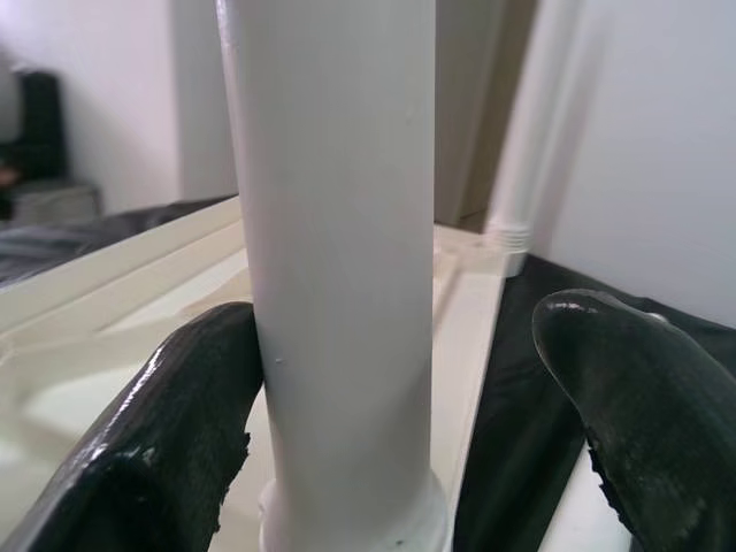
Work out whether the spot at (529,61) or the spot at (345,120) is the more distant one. the spot at (529,61)
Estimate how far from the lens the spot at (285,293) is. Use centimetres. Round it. 8 cm
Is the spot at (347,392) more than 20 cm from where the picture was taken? no
